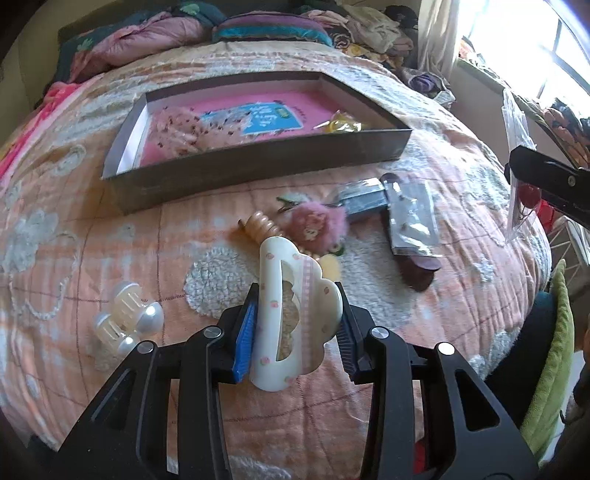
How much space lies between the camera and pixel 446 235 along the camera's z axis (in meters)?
0.183

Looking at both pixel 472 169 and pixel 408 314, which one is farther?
pixel 472 169

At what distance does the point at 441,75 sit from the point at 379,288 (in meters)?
1.895

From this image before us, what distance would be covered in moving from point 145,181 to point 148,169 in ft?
0.037

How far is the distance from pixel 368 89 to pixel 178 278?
0.511 metres

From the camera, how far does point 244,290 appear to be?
0.137 meters

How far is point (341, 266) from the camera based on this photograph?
0.157m

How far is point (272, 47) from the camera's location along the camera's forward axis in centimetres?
66.6

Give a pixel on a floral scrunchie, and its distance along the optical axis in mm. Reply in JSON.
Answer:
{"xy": [177, 129], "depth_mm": 177}

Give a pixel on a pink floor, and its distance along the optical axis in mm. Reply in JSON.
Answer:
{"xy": [313, 109], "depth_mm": 283}

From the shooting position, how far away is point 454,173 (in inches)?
9.71

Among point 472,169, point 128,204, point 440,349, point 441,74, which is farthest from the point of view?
point 441,74

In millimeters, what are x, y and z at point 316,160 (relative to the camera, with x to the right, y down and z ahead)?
(20, -66, 195)

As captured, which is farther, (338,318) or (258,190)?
(258,190)

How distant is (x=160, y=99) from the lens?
256mm

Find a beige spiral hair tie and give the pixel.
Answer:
(261, 227)

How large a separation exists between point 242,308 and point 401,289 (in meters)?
0.118

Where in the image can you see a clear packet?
[411, 218]

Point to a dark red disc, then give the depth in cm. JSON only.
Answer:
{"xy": [420, 269], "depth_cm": 14.5}

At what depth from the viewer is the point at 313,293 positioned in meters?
0.107

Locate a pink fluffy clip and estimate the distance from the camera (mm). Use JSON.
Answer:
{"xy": [317, 225], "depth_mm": 144}

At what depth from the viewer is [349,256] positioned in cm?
16.3

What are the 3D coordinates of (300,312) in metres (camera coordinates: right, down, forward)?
(0.003, 0.036, 0.102)
